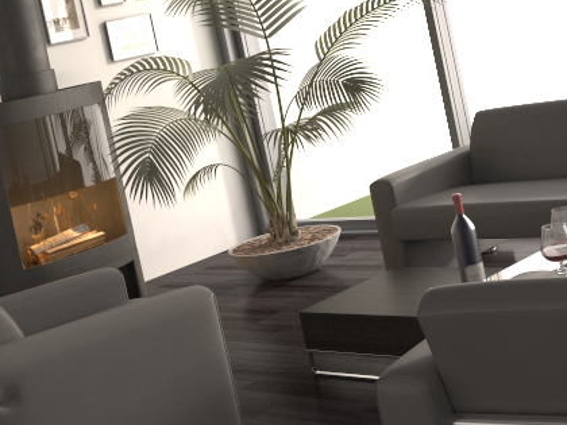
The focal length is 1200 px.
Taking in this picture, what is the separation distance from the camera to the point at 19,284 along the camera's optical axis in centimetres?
582

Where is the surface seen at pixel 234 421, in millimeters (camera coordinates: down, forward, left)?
(690, 4063, 166)

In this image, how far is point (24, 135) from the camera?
576cm

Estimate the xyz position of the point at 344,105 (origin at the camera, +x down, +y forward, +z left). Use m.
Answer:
(-0.56, 6.24, -0.32)

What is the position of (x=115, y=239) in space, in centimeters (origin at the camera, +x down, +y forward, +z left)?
(14, 615, 86)

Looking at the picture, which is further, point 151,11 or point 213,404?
point 151,11

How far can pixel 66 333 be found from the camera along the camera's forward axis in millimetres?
3775

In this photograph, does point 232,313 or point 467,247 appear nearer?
point 467,247

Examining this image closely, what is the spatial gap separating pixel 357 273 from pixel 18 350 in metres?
2.80

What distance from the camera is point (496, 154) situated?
5799 mm

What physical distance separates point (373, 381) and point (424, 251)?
51.6 inches

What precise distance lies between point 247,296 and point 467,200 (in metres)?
1.46

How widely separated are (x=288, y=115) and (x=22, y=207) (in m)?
2.41

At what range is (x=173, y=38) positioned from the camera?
7355mm

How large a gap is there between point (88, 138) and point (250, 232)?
1.98 metres

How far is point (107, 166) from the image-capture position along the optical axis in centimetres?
614

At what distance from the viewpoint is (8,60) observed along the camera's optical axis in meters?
5.84

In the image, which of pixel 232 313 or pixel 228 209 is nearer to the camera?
pixel 232 313

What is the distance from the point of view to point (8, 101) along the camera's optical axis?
5763mm

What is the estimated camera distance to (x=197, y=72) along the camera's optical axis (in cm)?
694

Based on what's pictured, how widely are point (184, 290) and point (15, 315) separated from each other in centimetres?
82

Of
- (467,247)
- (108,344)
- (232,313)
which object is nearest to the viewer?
(108,344)

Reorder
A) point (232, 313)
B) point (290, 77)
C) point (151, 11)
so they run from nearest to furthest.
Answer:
point (232, 313), point (151, 11), point (290, 77)
